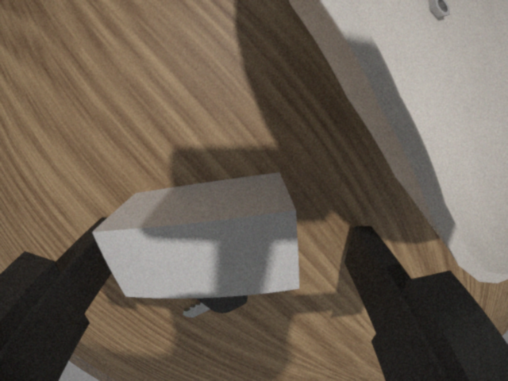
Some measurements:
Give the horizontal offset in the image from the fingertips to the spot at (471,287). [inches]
The lateral offset of the spot at (471,287) from the gripper fingertips is 8 in right.

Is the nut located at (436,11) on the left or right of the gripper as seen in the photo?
To grasp the nut located at (436,11), the jaws have to slide right.

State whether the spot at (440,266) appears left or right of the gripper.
Compared with the jaws, the spot at (440,266) is off to the right.

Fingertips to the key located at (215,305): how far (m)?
The straight-line distance between the gripper tips and the key located at (215,305) is 0.04 m.

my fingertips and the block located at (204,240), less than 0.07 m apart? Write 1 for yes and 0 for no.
1

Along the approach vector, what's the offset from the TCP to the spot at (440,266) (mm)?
Projected onto the approach axis, the distance from the fingertips to the spot at (440,266) comes to 5 mm.

